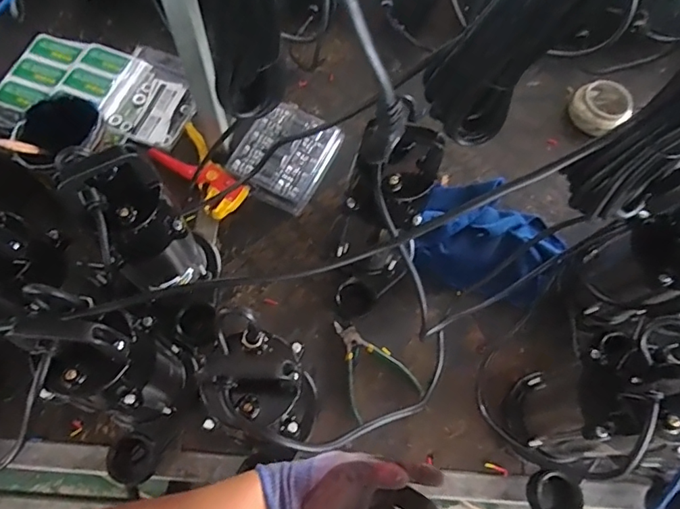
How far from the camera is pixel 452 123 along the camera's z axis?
0.433 meters

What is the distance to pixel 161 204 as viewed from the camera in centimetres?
47.7

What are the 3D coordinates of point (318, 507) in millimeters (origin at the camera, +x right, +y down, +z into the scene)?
(-22, 252, 487)

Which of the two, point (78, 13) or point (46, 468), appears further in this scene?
point (78, 13)

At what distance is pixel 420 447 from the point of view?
0.649 metres

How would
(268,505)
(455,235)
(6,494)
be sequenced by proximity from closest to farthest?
(268,505)
(6,494)
(455,235)

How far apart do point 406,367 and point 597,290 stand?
0.265 m

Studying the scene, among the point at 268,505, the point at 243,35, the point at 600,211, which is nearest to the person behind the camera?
the point at 243,35

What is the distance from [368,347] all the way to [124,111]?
548 mm

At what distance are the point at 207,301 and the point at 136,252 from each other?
16.3 centimetres

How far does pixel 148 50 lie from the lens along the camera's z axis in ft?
2.696

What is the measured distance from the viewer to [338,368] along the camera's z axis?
682 millimetres

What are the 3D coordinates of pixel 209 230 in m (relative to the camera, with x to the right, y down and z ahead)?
(-0.199, -0.037, 0.744)

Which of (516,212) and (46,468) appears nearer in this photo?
(46,468)

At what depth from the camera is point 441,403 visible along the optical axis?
68.1 centimetres

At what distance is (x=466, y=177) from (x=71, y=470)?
0.709 metres

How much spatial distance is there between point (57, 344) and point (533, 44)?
1.389 feet

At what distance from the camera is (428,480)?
0.542m

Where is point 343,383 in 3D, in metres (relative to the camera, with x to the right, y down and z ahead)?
(0.005, 0.178, 0.675)

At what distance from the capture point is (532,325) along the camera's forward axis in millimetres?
733

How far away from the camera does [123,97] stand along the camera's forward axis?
807 millimetres

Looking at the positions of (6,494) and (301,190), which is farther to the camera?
(301,190)

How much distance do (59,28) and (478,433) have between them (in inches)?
38.44
